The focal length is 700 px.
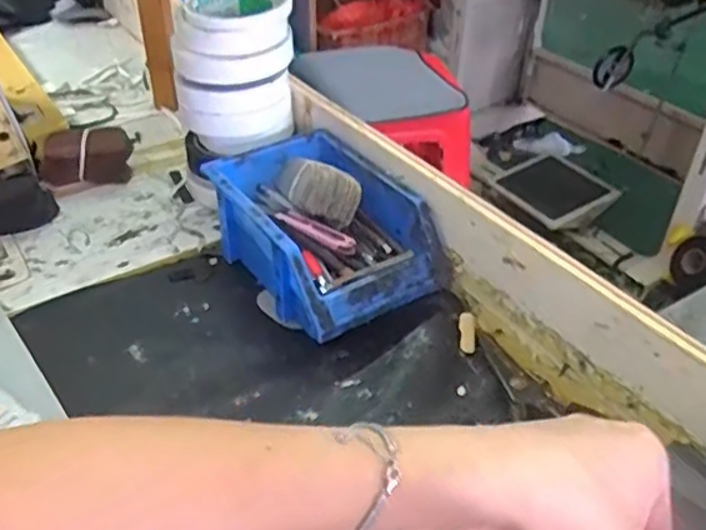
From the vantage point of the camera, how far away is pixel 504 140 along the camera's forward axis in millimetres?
2793

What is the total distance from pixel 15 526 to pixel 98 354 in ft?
0.998

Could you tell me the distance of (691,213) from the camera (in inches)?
67.57

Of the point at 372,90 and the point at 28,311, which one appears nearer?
the point at 28,311

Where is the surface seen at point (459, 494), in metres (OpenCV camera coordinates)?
(0.036, 0.079, 0.244)

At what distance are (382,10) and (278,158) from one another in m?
2.060

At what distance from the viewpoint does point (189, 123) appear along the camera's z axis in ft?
2.075

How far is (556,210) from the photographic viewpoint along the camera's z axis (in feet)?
7.266

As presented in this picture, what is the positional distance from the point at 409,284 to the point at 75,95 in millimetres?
571

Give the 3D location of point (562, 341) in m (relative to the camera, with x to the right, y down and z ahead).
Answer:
(0.136, 0.050, 0.469)

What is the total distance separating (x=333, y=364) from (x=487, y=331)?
0.120 m

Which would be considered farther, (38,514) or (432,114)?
(432,114)

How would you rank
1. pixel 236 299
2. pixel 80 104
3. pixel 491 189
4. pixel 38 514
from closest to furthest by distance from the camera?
1. pixel 38 514
2. pixel 236 299
3. pixel 80 104
4. pixel 491 189

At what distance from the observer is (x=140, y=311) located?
21.39 inches

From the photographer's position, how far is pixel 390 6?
249.2cm

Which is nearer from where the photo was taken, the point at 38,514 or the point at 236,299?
the point at 38,514

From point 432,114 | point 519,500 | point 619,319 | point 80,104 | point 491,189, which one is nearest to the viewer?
point 519,500

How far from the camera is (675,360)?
402 millimetres

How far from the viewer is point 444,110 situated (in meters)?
1.663

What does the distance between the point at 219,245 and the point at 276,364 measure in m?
0.148

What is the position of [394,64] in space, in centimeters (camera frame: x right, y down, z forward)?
(10.1, -49.6, 175.0)

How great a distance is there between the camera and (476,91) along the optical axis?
8.785 feet

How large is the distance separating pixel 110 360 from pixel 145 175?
267 mm
